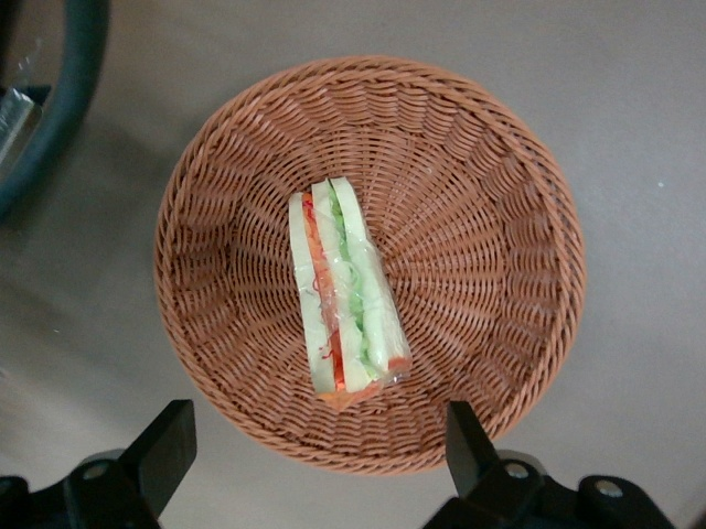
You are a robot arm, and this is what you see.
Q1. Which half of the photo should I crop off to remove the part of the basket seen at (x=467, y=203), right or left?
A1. right

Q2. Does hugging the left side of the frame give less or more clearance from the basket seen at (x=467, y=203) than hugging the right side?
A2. more

